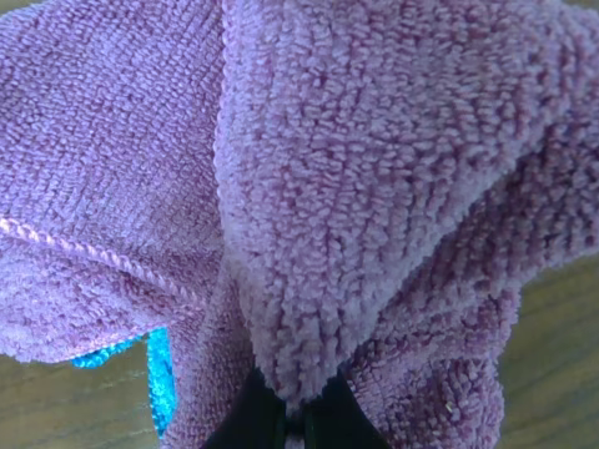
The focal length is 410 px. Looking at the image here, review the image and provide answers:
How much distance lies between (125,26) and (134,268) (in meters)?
0.06

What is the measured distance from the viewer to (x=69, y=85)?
0.301 ft

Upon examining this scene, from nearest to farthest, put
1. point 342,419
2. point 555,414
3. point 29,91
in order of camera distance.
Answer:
point 342,419
point 29,91
point 555,414

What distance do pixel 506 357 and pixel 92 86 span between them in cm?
13.4

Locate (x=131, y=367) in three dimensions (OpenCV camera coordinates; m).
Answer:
(-0.055, 0.047, 0.130)

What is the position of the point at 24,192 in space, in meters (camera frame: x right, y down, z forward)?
(-0.061, -0.007, 0.087)

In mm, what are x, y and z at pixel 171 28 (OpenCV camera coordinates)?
(-30, -46, 94)

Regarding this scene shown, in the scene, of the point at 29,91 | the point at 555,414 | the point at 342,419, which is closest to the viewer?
the point at 342,419

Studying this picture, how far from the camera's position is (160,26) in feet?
0.31

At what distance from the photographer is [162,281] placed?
89mm

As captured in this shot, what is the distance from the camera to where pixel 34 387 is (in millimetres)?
132

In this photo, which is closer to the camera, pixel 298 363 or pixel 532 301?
pixel 298 363

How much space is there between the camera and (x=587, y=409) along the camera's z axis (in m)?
0.12

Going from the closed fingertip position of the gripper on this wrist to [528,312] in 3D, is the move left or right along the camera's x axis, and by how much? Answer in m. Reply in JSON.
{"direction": "right", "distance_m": 0.072}

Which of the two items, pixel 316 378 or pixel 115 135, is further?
pixel 115 135

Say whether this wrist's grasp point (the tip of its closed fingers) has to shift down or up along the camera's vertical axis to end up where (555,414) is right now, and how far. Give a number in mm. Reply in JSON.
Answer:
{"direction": "down", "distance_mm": 20}

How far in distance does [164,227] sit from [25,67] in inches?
1.91

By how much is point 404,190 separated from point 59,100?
8.0 centimetres

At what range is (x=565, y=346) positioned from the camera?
0.12 metres

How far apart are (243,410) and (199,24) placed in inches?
3.31

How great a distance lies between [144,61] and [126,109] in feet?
0.04

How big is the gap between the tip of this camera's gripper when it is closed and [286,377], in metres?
0.03

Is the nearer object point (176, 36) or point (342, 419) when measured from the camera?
point (342, 419)

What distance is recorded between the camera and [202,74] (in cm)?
9.4

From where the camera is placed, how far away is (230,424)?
2.42 inches

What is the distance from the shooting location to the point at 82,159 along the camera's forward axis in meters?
0.09

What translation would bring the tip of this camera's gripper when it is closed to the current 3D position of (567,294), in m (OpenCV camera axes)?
(0.083, -0.013, 0.028)
